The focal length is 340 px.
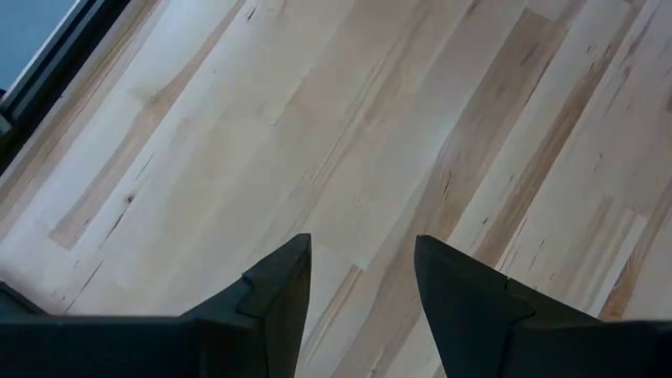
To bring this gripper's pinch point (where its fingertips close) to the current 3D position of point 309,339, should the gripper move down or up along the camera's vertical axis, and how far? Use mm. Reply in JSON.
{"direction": "down", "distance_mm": 102}

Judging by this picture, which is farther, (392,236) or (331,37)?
(331,37)

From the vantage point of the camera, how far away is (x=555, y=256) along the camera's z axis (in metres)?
0.280

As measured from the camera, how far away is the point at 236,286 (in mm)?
70

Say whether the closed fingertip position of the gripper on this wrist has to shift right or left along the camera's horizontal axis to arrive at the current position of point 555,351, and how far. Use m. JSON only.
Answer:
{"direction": "right", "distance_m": 0.022}

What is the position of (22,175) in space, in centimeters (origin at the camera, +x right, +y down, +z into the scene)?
(-28.3, -1.5, 30.2)

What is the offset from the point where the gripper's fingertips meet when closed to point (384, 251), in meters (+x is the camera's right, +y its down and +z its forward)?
(0.029, 0.031, 0.175)

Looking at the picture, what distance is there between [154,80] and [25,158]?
0.442 ft

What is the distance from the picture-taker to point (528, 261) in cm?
28.0

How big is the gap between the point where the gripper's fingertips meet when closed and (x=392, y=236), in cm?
18.1

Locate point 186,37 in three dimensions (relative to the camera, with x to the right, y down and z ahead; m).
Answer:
(-0.141, -0.144, 0.313)

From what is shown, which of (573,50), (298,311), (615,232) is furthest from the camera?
(573,50)

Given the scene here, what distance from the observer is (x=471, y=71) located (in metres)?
0.301

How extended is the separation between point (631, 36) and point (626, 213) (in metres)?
0.160

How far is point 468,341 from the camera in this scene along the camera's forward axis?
7.3 cm

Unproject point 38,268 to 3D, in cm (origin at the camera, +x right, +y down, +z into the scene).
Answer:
(-26.0, 6.6, 29.2)

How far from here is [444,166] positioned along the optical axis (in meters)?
0.292

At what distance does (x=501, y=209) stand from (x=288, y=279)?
0.259 meters

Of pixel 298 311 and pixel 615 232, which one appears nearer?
pixel 298 311

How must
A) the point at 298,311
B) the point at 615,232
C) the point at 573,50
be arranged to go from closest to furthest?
the point at 298,311
the point at 615,232
the point at 573,50

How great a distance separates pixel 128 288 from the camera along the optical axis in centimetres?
28.8

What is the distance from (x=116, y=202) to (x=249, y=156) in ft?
0.407

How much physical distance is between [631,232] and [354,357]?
252 mm

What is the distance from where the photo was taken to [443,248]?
93 mm

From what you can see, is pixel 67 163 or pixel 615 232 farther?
pixel 67 163

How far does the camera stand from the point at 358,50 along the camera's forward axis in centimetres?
30.7

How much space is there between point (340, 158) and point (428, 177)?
7.8cm
